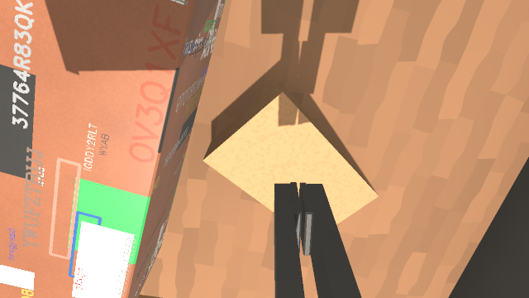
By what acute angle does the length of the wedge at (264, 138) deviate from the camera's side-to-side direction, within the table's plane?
Approx. 49 deg
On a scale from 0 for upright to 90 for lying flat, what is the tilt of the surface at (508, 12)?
Approx. 90 deg
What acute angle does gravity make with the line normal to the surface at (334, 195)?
Approx. 16 deg
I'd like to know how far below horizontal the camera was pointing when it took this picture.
Approx. 67 deg
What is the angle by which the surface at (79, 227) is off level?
Approx. 0 deg
